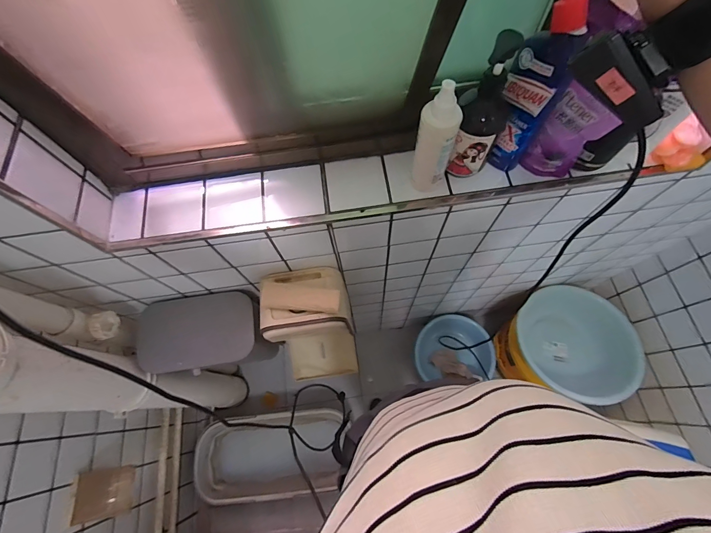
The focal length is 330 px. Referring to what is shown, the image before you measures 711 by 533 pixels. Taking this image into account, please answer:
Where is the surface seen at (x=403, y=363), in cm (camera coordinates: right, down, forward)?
(19.3, 39.1, 134.3)

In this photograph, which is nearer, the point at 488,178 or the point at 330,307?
the point at 488,178

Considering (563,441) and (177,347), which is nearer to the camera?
(563,441)

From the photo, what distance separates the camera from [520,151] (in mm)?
519

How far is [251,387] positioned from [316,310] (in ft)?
2.740

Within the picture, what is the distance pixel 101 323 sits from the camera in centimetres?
64.6

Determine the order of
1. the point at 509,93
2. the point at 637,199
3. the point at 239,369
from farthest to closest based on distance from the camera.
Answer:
the point at 239,369 → the point at 637,199 → the point at 509,93

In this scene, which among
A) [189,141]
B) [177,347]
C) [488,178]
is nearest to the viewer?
[189,141]

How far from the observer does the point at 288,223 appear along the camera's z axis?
0.539m

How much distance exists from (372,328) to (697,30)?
124.3 centimetres

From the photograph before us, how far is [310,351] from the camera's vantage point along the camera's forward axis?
34.99 inches

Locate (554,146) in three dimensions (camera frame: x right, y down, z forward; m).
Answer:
(0.289, -0.175, 0.485)

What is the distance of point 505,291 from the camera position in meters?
1.059

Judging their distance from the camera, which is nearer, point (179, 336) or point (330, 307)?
point (330, 307)

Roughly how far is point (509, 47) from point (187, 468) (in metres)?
1.421

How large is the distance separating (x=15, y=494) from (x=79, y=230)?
531 mm

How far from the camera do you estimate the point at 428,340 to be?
1260 mm

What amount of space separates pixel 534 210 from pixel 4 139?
853 millimetres

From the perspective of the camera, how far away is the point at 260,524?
1.125 meters

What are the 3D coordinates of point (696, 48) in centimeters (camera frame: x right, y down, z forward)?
(19.9, -12.7, 19.5)

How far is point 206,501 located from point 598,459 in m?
1.265

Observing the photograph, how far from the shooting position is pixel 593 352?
1.015m

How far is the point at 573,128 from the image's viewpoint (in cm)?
44.6
